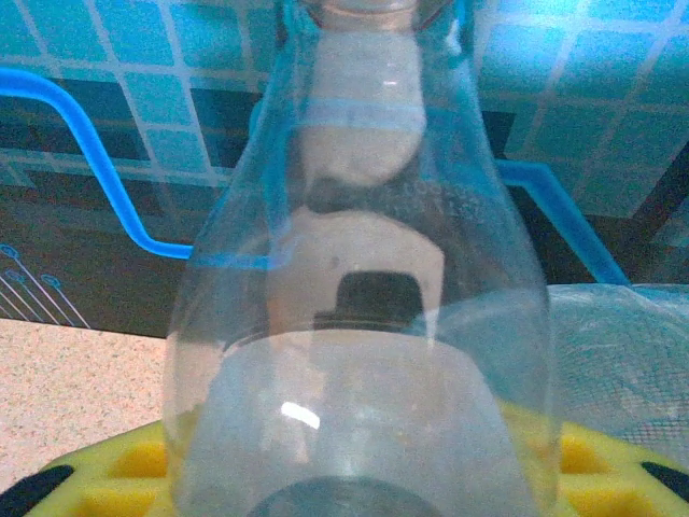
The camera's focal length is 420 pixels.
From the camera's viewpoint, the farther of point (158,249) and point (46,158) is point (158,249).
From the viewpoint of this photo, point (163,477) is 0.067 m away.
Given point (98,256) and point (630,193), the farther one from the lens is point (98,256).
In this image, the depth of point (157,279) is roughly 0.373 m.
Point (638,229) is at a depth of 0.260 m.
